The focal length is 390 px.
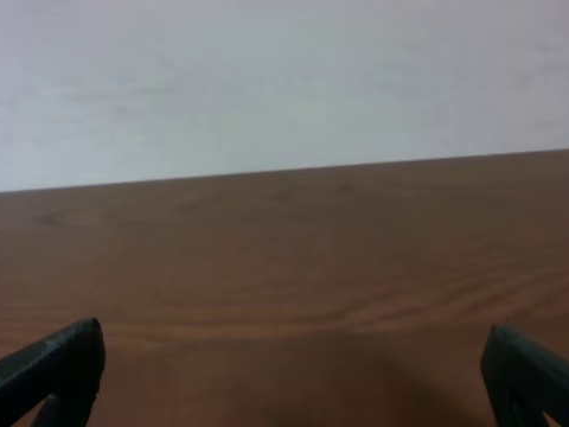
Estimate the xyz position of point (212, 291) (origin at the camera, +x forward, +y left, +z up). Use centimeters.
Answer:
(38.2, 7.1, -7.7)

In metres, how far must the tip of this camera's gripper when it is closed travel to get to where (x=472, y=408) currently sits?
0.225

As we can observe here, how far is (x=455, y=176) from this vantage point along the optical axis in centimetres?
56.1

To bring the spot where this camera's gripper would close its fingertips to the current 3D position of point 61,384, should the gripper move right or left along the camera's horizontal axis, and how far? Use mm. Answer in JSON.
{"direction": "left", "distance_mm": 49}

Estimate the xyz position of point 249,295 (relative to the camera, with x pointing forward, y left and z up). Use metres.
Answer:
(0.371, 0.033, -0.079)

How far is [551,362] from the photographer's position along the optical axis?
0.072 m

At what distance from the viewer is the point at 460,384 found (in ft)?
0.891

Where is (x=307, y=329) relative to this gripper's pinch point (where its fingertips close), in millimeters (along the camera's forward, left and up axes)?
(234, -18, -65)

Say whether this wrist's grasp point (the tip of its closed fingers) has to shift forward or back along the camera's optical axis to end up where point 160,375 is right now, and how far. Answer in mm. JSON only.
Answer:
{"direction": "forward", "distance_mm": 205}

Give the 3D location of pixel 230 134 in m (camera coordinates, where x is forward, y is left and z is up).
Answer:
(0.596, 0.083, 0.122)

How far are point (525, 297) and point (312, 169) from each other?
36.1cm

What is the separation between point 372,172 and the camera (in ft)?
1.952

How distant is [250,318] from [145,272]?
142 mm

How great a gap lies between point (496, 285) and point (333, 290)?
0.503ft

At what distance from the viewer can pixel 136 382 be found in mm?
297

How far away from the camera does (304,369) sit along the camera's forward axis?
0.295 metres

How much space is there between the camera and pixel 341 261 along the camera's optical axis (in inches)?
16.00

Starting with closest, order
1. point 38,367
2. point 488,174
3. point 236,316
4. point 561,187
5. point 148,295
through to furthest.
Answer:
point 38,367, point 236,316, point 148,295, point 561,187, point 488,174

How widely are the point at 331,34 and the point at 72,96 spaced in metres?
0.383

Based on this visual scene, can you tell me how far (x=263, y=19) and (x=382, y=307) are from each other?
0.404 meters

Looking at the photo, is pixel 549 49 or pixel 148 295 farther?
pixel 549 49

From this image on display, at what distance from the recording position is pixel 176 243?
46.1cm

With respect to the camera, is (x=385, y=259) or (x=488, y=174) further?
(x=488, y=174)

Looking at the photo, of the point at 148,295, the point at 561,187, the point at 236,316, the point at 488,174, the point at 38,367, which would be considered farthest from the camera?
the point at 488,174

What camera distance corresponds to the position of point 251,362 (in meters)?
0.304

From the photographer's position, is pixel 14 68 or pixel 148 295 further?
pixel 14 68

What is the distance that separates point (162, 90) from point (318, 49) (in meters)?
0.231
